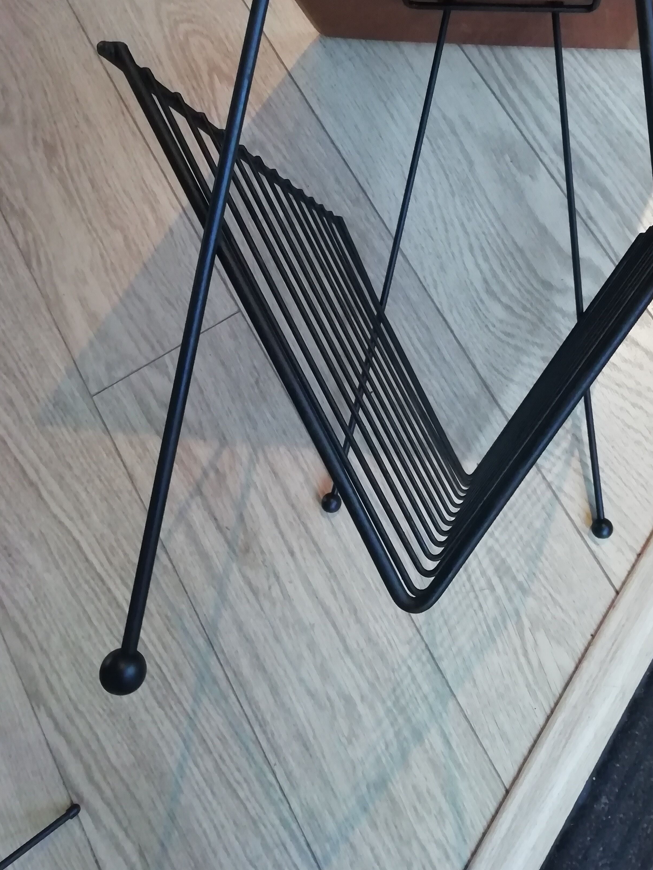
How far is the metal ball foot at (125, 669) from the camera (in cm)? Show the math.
Endpoints: (99, 671), (146, 671)
True size ≈ 2.2 cm
Apparent size = 146 − 99 = 47 px
Focal length ≈ 840 px
Distance from the camera = focal length × true size / apparent size = 840 × 2.2 / 47 = 39.3 cm
